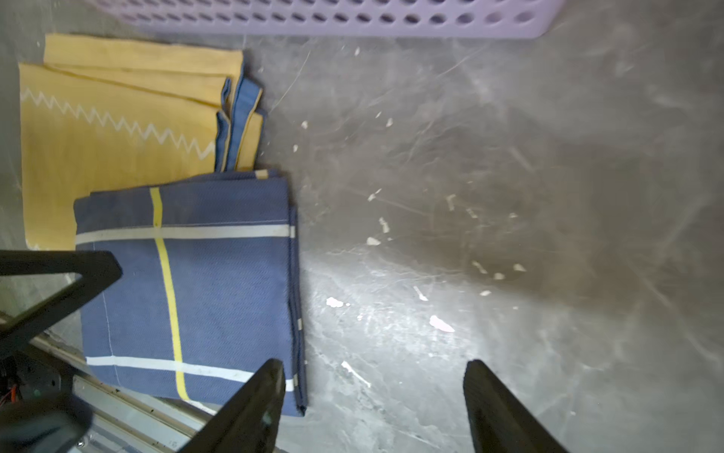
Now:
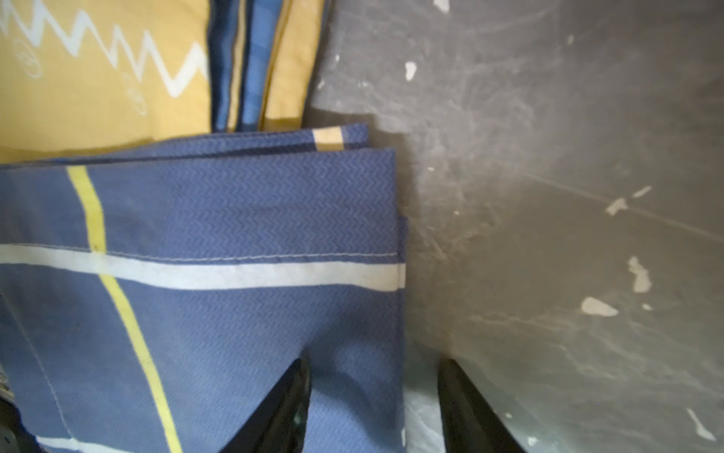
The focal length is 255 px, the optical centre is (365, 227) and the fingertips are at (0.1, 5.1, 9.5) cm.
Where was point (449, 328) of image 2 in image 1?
[318, 260]
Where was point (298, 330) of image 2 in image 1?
[245, 260]
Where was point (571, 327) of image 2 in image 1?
[365, 252]
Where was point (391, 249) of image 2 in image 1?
[285, 218]
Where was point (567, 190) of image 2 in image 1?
[354, 192]
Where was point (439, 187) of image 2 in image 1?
[309, 193]
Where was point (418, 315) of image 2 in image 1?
[305, 254]
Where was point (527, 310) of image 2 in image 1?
[347, 246]
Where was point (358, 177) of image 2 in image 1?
[272, 188]
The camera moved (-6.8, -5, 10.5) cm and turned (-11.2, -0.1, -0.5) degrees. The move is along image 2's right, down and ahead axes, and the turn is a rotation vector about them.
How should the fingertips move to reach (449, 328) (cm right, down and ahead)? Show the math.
In image 1: (318, 260)
Lens distortion: small
Corrected for the turn = (318, 260) rotated by (11.2, 0.1, 0.5) degrees = (319, 210)
Disparity in x = 319 - 449 = -130 px
Pixels from centre = 319 - 365 = -46 px
Depth = (focal length * move right - pixels from centre * move ahead) / disparity = (255 * (-6.8) - (-46) * 10.5) / (-130) = (-1734 - (-483)) / (-130) = -1251 / (-130) = 9.6 cm
Right of the camera ≈ 3.1 cm
Down from the camera ≈ 3.6 cm
Offset = (right, down, depth) - fingertips = (3.1, 3.6, 9.6) - (0.1, 5.1, 9.5) = (3.0, -1.5, 0.1) cm
Would the fingertips close on that exact spot? maybe
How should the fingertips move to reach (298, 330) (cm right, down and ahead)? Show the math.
In image 1: (245, 260)
Lens distortion: small
Corrected for the turn = (245, 260) rotated by (11.2, 0.1, 0.5) degrees = (246, 209)
Disparity in y = 209 - 330 = -121 px
Pixels from centre = 209 - 227 = -18 px
Depth = (focal length * move down - pixels from centre * move ahead) / disparity = (255 * (-5) - (-18) * 10.5) / (-121) = (-1275 - (-189)) / (-121) = -1086 / (-121) = 9.0 cm
Right of the camera ≈ -2.4 cm
Down from the camera ≈ 3.4 cm
Offset = (right, down, depth) - fingertips = (-2.4, 3.4, 9.0) - (0.1, 5.1, 9.5) = (-2.5, -1.7, -0.5) cm
Would the fingertips close on that exact spot? maybe
